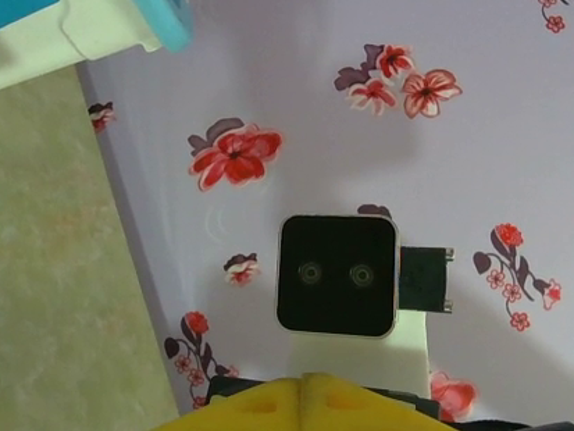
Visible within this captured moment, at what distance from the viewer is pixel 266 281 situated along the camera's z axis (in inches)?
25.57

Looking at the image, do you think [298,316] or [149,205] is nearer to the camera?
[298,316]

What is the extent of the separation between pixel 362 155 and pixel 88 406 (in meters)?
0.39

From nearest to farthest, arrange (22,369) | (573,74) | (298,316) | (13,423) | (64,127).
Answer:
(298,316)
(13,423)
(22,369)
(64,127)
(573,74)

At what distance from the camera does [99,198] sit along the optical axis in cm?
58.2

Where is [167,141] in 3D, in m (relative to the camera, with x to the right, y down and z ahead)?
(-0.150, -0.094, 0.687)

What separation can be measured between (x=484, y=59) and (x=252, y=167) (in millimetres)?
302

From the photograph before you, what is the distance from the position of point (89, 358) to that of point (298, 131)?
34.7 cm

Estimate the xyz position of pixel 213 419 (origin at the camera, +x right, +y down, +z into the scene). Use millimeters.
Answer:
(-10, 28, 75)

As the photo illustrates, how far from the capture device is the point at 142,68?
0.70m

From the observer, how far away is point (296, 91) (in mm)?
663

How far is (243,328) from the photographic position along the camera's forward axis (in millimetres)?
649

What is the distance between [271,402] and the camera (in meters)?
0.08

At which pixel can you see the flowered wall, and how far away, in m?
(516, 75), 0.620 m

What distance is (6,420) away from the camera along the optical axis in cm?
34.8

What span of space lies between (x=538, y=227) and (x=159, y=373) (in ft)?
1.44

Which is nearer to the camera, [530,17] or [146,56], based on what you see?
[530,17]

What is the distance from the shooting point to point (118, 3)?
14.58 inches
